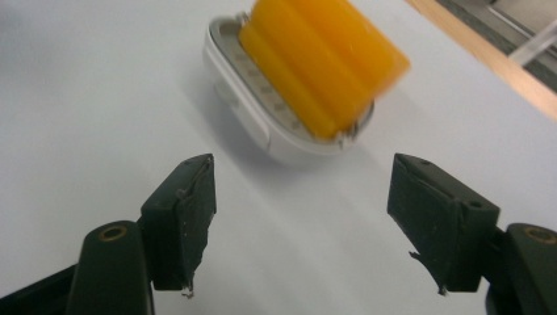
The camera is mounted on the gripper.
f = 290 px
From the camera, the orange ribbed block @ x=322, y=62 is more distant than point x=62, y=285 by 11.2cm.
The estimated depth of the small white dish @ x=263, y=114 from the camera is 18.2cm.
Seen from the camera, point x=264, y=135 lies at a depth of 17.6cm.
